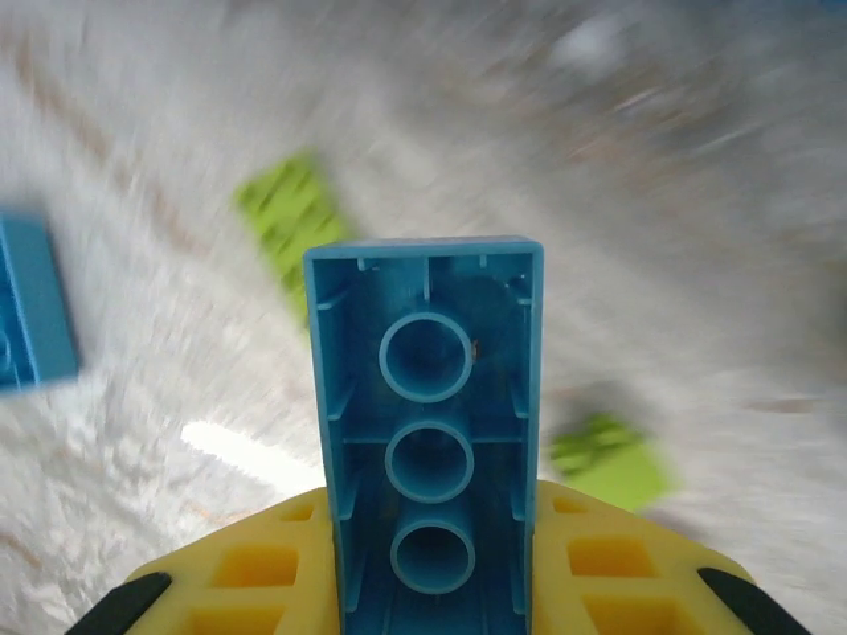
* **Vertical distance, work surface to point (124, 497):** 0.0 cm
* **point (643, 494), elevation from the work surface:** 3.2 cm
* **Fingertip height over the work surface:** 9.9 cm
